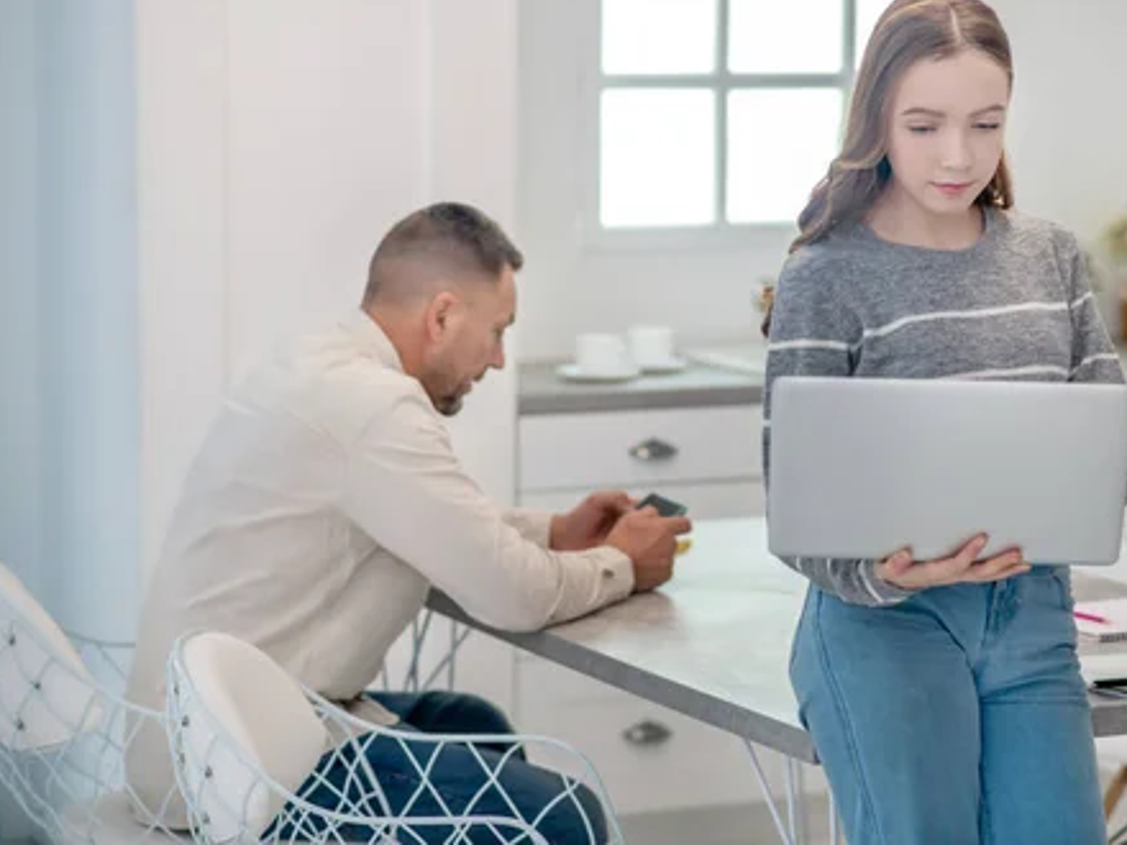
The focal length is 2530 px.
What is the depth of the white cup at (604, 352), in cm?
481.6
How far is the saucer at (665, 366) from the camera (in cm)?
493.0
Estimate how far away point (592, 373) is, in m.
4.82
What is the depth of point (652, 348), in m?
4.93
